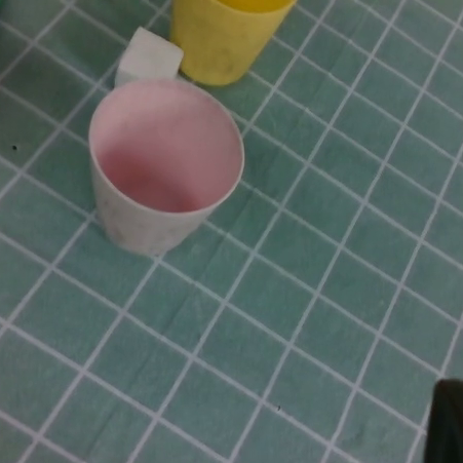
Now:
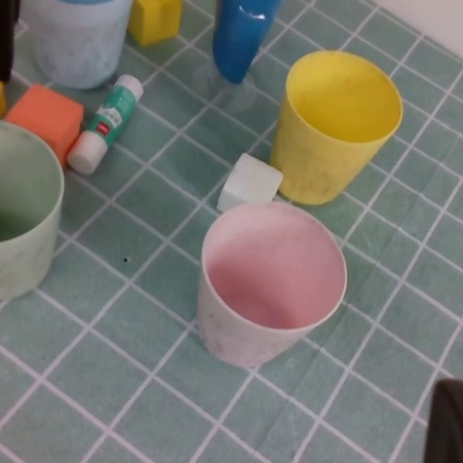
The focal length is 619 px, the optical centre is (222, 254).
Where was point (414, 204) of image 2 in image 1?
[321, 84]
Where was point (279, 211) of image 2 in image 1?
[173, 89]
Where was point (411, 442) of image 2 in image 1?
[313, 318]
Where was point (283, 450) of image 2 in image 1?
[189, 332]
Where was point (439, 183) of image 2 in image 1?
[348, 61]
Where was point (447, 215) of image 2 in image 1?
[354, 94]
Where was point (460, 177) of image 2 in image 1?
[368, 54]
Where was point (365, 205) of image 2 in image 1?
[272, 86]
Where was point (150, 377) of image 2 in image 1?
[49, 269]
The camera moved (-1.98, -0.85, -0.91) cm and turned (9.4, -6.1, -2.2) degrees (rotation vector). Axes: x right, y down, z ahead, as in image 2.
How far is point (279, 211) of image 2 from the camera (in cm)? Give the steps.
Match in image 1: (173, 89)
Lens distortion: small
Corrected for the turn = (173, 89) rotated by (-9.4, 6.1, 2.2) degrees = (244, 194)
Disparity in x = 244 - 279 = -35 px
Pixels from centre = 244 - 222 = 22 px
Depth = (focal length × move right - pixels from centre × move ahead) / disparity = (619 × (-1.98) - 22 × (-0.91)) / (-35) = (-1225.62 - (-20.02)) / (-35) = -1205.6 / (-35) = 34.4 cm
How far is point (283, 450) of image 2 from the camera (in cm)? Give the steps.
Match in image 1: (189, 332)
Lens distortion: small
Corrected for the turn = (189, 332) rotated by (-9.4, 6.1, 2.2) degrees = (250, 438)
Disparity in x = 250 - 283 = -33 px
Pixels from centre = 250 - 222 = 28 px
Depth = (focal length × move right - pixels from centre × move ahead) / disparity = (619 × (-1.98) - 28 × (-0.91)) / (-33) = (-1225.62 - (-25.48)) / (-33) = -1200.14 / (-33) = 36.4 cm
